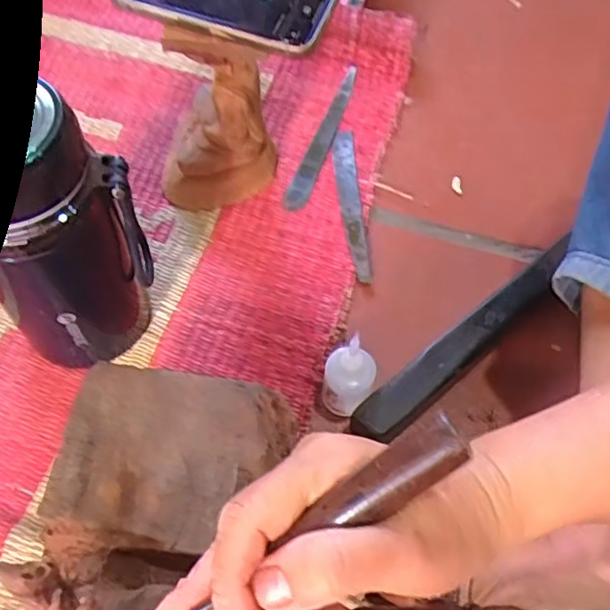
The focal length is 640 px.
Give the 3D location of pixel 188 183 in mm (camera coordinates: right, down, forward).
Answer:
(-102, -105, 559)

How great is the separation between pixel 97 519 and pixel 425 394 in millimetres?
230

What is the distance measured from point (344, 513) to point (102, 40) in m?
0.594

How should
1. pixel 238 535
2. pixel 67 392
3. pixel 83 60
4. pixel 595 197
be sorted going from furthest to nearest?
pixel 83 60 → pixel 67 392 → pixel 595 197 → pixel 238 535

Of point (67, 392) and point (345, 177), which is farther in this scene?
point (345, 177)

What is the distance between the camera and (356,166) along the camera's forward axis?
23.46 inches

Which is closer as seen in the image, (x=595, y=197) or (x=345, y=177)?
(x=595, y=197)

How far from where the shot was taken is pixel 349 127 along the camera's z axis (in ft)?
2.035

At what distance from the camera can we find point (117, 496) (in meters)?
0.357

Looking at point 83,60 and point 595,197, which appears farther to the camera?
point 83,60

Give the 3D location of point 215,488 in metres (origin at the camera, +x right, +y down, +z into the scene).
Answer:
(-0.050, 0.103, 0.360)

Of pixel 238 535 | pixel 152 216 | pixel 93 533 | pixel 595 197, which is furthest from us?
pixel 152 216

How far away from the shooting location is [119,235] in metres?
0.425

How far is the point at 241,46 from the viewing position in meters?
0.426

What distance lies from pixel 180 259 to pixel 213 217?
0.168ft

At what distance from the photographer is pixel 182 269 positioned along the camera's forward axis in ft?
1.764

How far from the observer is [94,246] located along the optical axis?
416mm

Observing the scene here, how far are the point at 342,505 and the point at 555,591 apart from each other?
0.585 feet

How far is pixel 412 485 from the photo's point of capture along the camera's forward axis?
0.700 ft

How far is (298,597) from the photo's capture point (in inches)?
8.20

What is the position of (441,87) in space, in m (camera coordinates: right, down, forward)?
(0.142, -0.225, 0.663)

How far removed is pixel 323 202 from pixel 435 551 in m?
0.404

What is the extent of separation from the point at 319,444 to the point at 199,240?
0.348 metres
